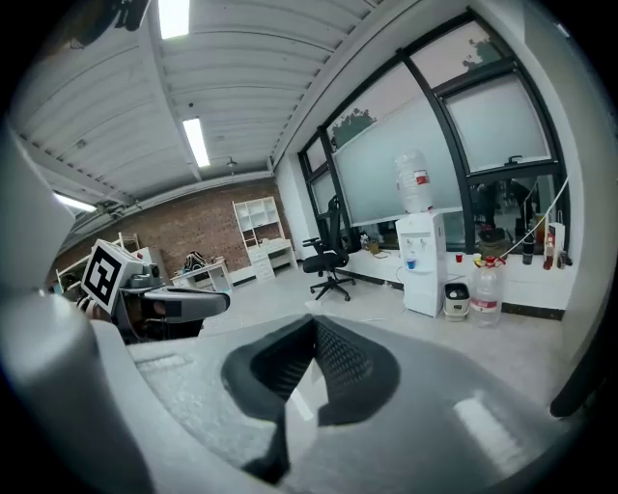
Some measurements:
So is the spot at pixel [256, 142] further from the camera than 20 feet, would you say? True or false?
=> false
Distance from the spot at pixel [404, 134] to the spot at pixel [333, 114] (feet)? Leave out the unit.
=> 4.2
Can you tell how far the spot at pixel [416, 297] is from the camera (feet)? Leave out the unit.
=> 3.5
